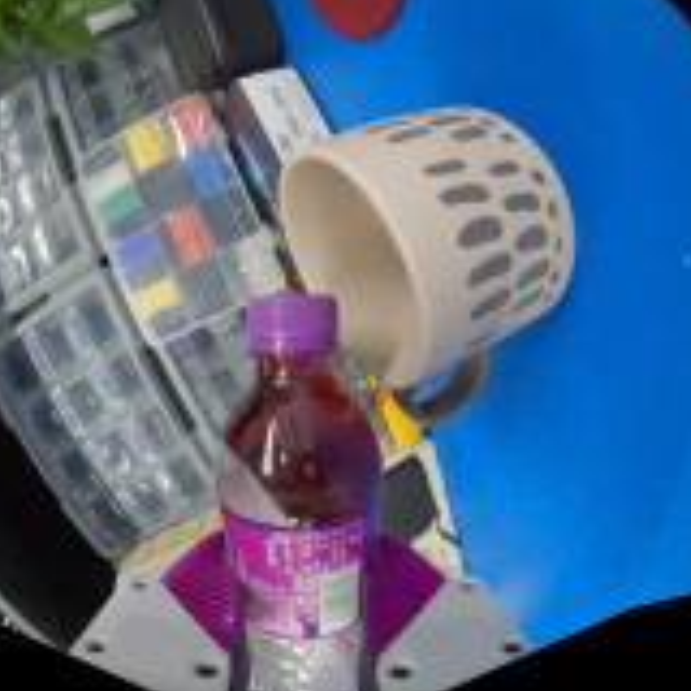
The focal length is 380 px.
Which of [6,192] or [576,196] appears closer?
[576,196]

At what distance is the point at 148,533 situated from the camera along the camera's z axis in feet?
1.111

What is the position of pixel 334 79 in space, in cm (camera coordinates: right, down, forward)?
(-0.1, -17.3, 20.0)

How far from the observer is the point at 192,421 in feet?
1.155

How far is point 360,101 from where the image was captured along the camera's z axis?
195mm

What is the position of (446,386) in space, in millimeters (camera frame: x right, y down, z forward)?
(57, 22, 205)

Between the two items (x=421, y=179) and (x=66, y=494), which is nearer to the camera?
(x=421, y=179)

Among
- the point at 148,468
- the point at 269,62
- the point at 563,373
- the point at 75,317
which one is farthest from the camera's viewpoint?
the point at 148,468

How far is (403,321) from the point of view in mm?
168

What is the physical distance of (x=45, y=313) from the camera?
0.274m

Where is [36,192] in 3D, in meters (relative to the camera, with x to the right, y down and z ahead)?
(-0.296, -0.163, 0.254)

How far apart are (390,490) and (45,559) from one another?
399 mm

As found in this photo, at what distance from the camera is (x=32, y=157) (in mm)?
244

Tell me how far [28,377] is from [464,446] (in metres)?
0.416

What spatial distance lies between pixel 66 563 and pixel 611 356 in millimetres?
551

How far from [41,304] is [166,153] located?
187mm

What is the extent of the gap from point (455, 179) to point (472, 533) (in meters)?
0.377

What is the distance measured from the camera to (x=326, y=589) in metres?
0.096

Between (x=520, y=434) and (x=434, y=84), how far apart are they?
21.0 cm

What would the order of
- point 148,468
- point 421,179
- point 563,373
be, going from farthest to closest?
point 148,468
point 563,373
point 421,179

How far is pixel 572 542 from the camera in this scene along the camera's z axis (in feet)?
0.674

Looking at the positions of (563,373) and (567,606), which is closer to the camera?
(563,373)

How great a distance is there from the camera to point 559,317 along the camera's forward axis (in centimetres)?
16.0
